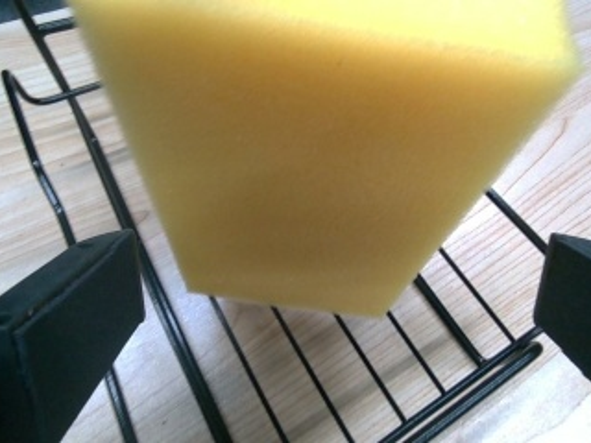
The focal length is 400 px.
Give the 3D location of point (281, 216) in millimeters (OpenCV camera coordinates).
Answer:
(-3, -1, 88)

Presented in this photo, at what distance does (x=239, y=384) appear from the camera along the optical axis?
0.528 ft

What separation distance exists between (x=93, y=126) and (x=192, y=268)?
141mm

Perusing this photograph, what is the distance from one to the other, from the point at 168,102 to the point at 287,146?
0.79 inches

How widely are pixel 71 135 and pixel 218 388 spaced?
154mm

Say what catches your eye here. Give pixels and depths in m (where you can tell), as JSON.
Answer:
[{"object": "black wire rack", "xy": [422, 368]}, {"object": "yellow sponge", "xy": [322, 146], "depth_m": 0.067}]

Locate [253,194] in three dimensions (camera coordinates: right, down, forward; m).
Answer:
(-0.008, -0.005, 0.082)

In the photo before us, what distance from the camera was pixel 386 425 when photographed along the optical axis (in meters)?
0.158

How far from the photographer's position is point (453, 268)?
0.629 feet

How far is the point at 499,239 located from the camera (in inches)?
8.03

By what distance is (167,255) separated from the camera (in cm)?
18.5

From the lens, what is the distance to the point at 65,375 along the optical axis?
0.212ft

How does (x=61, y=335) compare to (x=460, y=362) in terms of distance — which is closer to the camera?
(x=61, y=335)

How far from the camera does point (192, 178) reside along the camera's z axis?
0.260 feet

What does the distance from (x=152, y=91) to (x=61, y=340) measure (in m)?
0.042

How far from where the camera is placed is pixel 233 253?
0.350 ft

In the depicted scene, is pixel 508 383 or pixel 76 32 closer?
pixel 508 383

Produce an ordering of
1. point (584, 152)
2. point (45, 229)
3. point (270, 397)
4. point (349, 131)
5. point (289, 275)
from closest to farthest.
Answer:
1. point (349, 131)
2. point (289, 275)
3. point (270, 397)
4. point (45, 229)
5. point (584, 152)
